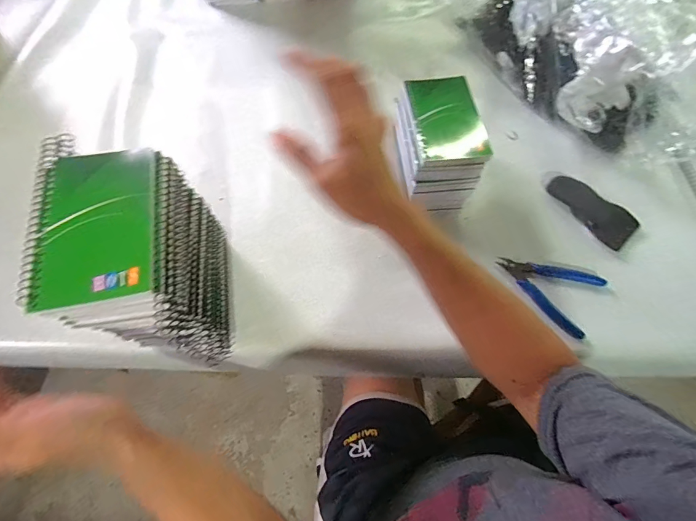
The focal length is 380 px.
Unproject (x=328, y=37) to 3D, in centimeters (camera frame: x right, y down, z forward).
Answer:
(-3.8, -44.3, 75.1)

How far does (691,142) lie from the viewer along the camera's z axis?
48.5cm

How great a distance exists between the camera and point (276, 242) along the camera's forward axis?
0.489 metres

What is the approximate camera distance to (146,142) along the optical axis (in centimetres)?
53.7

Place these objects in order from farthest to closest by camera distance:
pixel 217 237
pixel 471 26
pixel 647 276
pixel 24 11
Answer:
pixel 24 11 > pixel 471 26 > pixel 647 276 > pixel 217 237

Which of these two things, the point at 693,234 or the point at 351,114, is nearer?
the point at 351,114

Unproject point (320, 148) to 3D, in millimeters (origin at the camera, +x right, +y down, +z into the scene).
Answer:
(-20, -83, 282)

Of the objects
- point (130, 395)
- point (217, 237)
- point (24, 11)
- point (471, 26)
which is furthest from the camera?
point (130, 395)

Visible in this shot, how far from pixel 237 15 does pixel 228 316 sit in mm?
585

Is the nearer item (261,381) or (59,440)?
(59,440)

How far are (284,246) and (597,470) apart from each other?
0.374 meters

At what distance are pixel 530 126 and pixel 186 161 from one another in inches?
20.10

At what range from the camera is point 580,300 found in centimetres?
44.8

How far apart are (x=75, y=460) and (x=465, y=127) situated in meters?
0.471

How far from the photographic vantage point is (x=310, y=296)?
0.455 meters

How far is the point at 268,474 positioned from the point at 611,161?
109.0 cm

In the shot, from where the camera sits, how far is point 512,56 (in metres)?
0.560

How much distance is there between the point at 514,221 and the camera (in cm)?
52.7

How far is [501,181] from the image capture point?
1.770 feet

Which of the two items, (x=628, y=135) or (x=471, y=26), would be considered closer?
(x=628, y=135)

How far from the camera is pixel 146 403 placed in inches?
42.43

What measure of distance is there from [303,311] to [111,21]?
2.131ft

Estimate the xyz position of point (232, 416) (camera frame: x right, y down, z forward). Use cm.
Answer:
(-33.8, 45.9, 111.2)
